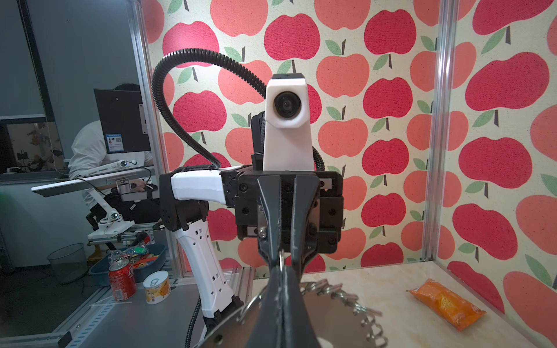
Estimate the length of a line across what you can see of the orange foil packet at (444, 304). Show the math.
Physical size: about 7.7 cm
Opposite edges: (437, 314), (454, 293)
Size in the image = sqrt((454 - 437)^2 + (314 - 293)^2) = 27 px
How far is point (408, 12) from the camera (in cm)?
66.5
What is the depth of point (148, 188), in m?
0.824
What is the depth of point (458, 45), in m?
0.653
